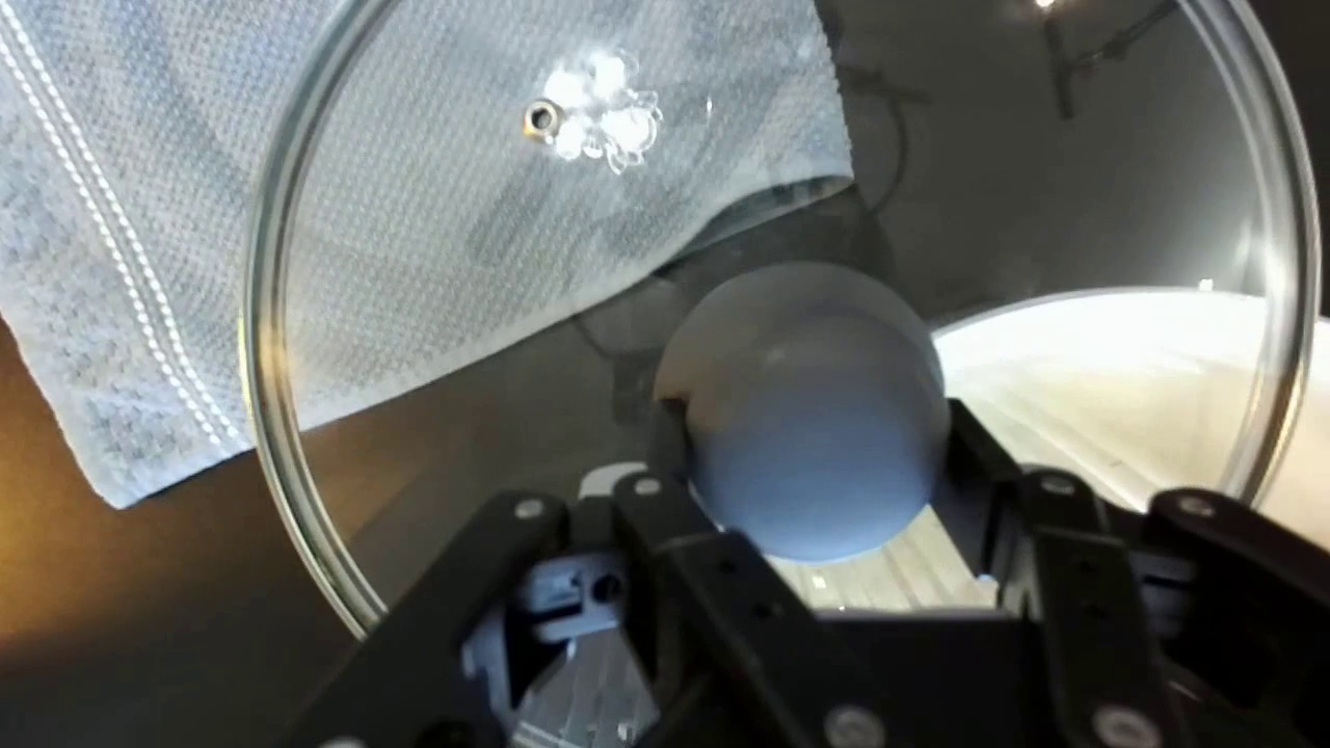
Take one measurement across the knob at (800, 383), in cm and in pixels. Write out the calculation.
Real size ≈ 6.3 cm
Edge pixels: (753, 271), (871, 550)
Apparent size = √((871 − 753)² + (550 − 271)²) = 303 px
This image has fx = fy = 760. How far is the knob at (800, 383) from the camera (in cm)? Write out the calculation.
Depth = focal length × real size ÷ apparent size = 760 × 6.3 ÷ 303 = 15.8 cm
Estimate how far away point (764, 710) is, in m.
0.075
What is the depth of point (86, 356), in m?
0.305
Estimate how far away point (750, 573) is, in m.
0.096
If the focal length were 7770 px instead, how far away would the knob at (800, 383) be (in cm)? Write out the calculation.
Depth = focal length × real size ÷ apparent size = 7770 × 6.3 ÷ 303 = 161.6 cm
